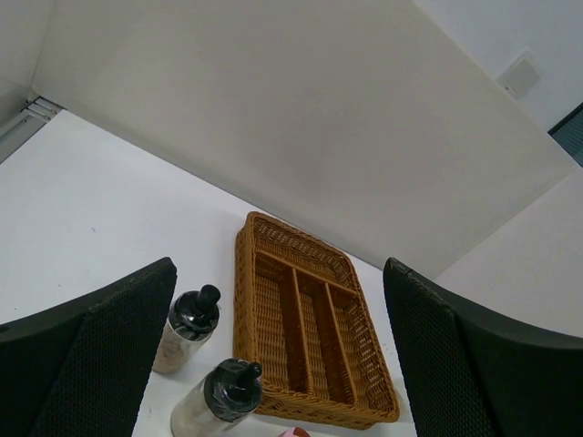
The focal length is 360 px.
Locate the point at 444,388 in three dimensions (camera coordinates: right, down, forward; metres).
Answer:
(0.037, 0.040, 0.086)

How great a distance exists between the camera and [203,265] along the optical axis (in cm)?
63.7

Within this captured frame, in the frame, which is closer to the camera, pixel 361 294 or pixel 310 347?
pixel 310 347

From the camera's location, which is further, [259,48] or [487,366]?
[259,48]

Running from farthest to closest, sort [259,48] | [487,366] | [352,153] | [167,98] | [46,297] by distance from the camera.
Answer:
[352,153] > [167,98] > [259,48] > [46,297] > [487,366]

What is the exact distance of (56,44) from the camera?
2.142 ft

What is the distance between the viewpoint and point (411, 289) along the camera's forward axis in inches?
4.34

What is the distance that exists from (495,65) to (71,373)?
3.183ft

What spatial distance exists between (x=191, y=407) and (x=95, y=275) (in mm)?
231

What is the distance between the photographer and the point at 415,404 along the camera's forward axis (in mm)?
106

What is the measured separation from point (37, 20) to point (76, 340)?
0.734 meters

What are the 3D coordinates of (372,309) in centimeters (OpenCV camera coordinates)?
(19.9, 21.8, 88.4)

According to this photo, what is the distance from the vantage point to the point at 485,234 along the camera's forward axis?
42.00 inches

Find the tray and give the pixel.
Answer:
[310,328]

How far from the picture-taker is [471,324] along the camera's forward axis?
7.9 cm

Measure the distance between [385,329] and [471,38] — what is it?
2.231 ft

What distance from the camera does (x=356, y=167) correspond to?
879 mm

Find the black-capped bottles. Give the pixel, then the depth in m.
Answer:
(187, 328), 0.412 m

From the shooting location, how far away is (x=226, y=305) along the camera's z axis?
60.5 cm
